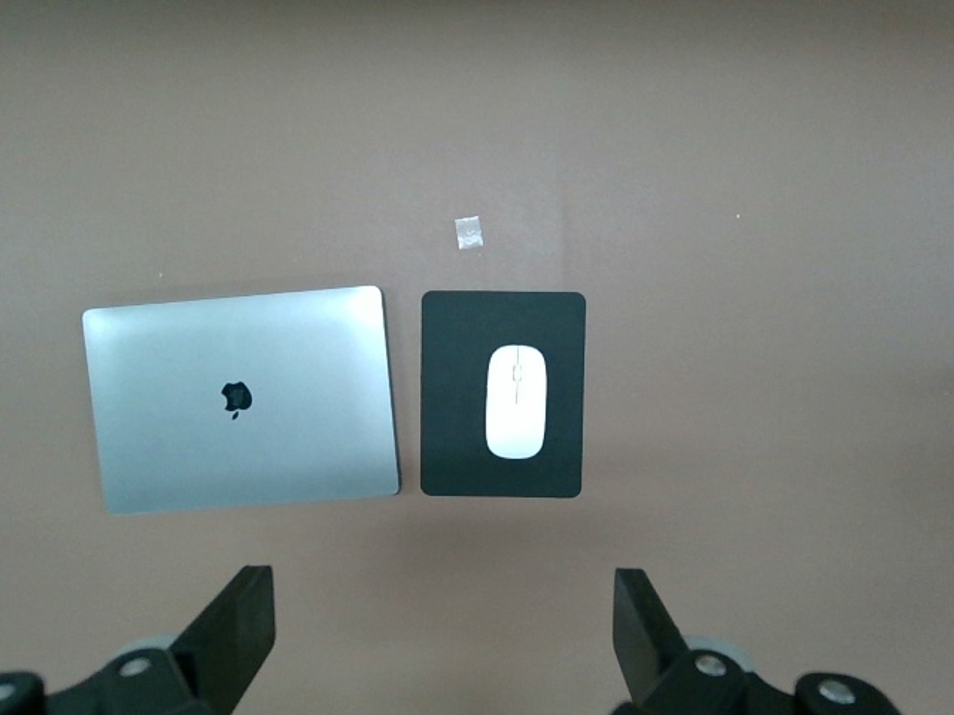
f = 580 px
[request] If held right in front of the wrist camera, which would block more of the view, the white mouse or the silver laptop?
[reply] the silver laptop
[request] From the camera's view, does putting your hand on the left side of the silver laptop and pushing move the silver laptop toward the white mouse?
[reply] yes
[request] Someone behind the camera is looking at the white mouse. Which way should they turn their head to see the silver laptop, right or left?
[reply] left
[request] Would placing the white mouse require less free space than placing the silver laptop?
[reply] yes
